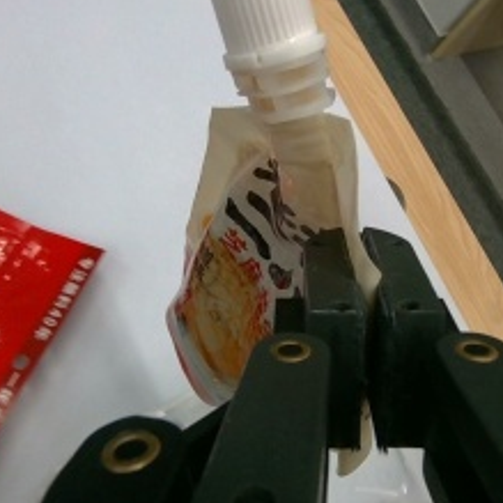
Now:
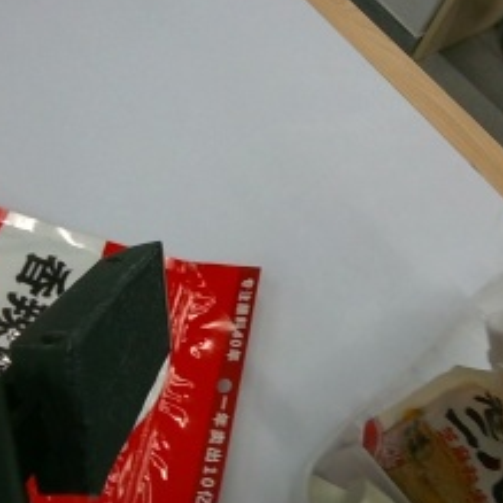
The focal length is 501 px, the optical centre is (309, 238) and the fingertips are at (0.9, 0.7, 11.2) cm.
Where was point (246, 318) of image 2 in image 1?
[71, 298]
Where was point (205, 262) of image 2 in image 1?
[50, 231]
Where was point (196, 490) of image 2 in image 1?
out of view
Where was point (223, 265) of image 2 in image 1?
[68, 238]
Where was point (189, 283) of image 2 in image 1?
[23, 247]
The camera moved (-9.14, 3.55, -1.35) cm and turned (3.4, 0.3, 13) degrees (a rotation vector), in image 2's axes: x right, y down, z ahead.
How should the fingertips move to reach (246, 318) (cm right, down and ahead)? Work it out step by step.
Match in image 1: (71, 298)
Lens distortion: small
Corrected for the turn = (71, 298) rotated by (-3.4, -0.3, -13) degrees = (88, 382)
Parallax in x = 88 − 246 = -158 px
Pixels from centre = 88 − 309 = -221 px
Depth = (focal length × move right − pixels from centre × move ahead) / parallax = (501 × (-9.14) − (-221) × (-1.35)) / (-158) = (-4579.14 − 298.35) / (-158) = -4877.49 / (-158) = 30.9 cm
Right of the camera = (x − centre x) × depth / focal length = (246 − 309) × 30.9 / 501 = -3.9 cm
Down from the camera = (y − centre y) × depth / focal length = (318 − 238) × 30.9 / 501 = 4.9 cm
Offset = (right, down, depth) − fingertips = (-3.9, 4.9, 30.9) − (0.9, 0.7, 11.2) = (-4.8, 4.2, 19.7) cm
Between the fingers? no
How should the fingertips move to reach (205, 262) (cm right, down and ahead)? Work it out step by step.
Match in image 1: (50, 231)
Lens distortion: small
Corrected for the turn = (50, 231) rotated by (-3.4, -0.3, -13) degrees = (54, 320)
Parallax in x = 54 − 205 = -151 px
Pixels from centre = 54 − 309 = -255 px
Depth = (focal length × move right − pixels from centre × move ahead) / parallax = (501 × (-9.14) − (-255) × (-1.35)) / (-151) = (-4579.14 − 344.25) / (-151) = -4923.39 / (-151) = 32.6 cm
Right of the camera = (x − centre x) × depth / focal length = (205 − 309) × 32.6 / 501 = -6.8 cm
Down from the camera = (y − centre y) × depth / focal length = (262 − 238) × 32.6 / 501 = 1.6 cm
Offset = (right, down, depth) − fingertips = (-6.8, 1.6, 32.6) − (0.9, 0.7, 11.2) = (-7.7, 0.9, 21.4) cm
Between the fingers? no
